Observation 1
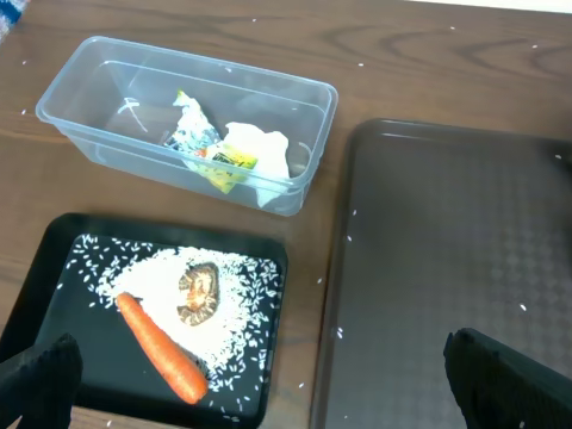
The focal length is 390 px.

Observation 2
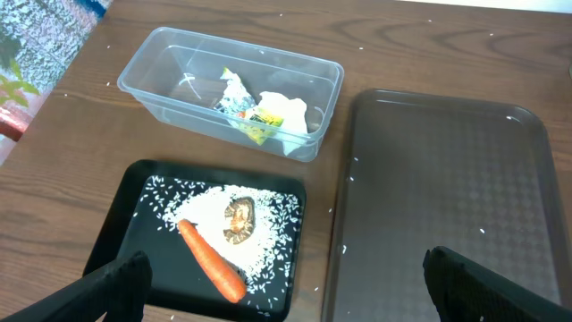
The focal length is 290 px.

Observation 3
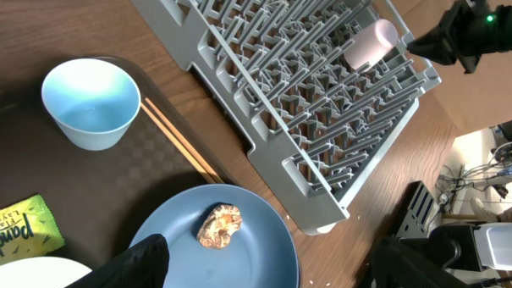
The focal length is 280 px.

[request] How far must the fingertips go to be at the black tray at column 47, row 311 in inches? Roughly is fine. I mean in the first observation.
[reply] 16 inches
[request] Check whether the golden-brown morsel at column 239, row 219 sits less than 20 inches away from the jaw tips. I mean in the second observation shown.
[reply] yes
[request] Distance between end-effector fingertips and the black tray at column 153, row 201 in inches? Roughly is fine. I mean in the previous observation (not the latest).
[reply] 16 inches
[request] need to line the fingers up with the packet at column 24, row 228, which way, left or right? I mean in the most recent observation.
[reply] left
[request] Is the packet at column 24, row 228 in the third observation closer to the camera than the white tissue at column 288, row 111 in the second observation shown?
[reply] yes
